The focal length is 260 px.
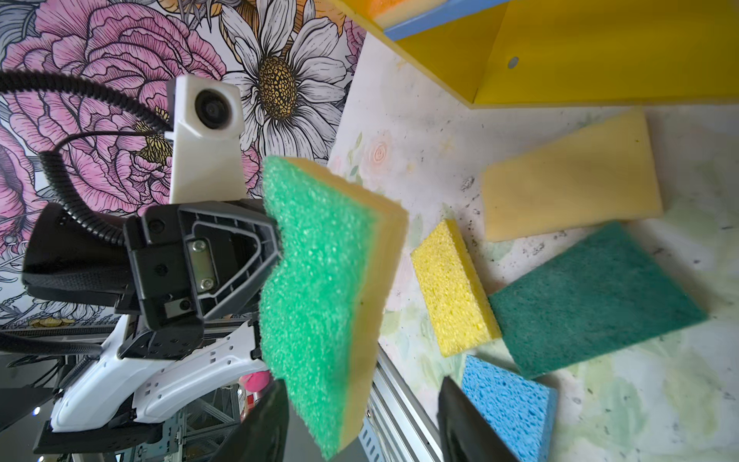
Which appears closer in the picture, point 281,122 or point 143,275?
point 143,275

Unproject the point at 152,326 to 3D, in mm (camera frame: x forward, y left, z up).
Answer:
(149, 121, -44)

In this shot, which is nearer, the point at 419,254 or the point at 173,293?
the point at 173,293

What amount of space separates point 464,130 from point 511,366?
0.795 feet

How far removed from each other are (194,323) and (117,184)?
1.596ft

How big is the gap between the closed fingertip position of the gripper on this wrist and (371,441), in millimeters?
361

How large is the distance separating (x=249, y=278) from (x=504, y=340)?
219 mm

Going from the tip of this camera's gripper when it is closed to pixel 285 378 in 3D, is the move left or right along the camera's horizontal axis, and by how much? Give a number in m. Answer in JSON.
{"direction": "left", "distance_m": 0.040}

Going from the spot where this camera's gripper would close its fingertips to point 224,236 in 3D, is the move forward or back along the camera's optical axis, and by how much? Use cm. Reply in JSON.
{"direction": "forward", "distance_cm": 5.9}

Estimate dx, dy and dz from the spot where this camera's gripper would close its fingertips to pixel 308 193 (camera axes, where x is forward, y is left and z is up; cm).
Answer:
(-0.1, 1.8, 6.8)

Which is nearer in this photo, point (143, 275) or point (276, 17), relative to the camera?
point (143, 275)

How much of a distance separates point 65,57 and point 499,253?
2.122 feet

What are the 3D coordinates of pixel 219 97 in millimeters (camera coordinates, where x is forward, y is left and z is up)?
(164, 90, 87)

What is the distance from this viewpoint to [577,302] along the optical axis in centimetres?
19.2

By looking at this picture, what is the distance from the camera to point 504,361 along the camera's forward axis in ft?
0.811

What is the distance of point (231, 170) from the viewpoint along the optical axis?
178 millimetres

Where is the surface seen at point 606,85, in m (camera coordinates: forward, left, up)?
(0.196, -0.185, 0.113)

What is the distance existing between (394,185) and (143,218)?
1.034 ft

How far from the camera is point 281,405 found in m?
0.083

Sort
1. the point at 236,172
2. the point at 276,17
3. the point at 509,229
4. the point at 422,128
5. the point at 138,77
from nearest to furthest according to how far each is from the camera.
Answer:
the point at 236,172 → the point at 509,229 → the point at 422,128 → the point at 138,77 → the point at 276,17

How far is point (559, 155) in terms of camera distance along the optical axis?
209 millimetres

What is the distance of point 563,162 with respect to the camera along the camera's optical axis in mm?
206

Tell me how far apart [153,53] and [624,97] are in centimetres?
61.2

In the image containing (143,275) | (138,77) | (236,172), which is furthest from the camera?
(138,77)

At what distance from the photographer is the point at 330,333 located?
10.3 cm

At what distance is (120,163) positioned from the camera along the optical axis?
464mm

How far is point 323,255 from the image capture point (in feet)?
0.310
